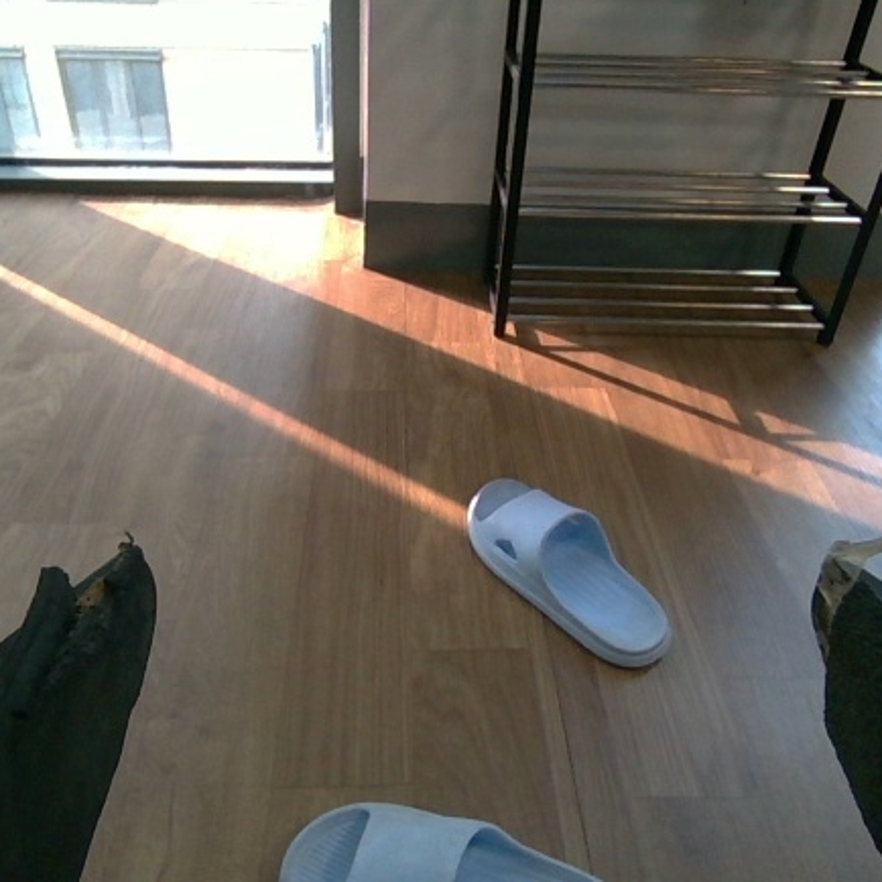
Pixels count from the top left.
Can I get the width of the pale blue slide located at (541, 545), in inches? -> ~4 in.
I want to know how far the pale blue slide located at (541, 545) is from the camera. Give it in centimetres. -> ~72 cm.
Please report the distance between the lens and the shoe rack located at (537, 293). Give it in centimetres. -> ~125 cm.
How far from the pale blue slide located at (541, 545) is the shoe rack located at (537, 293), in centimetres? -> ~62 cm.
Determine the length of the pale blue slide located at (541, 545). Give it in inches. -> ~9 in.
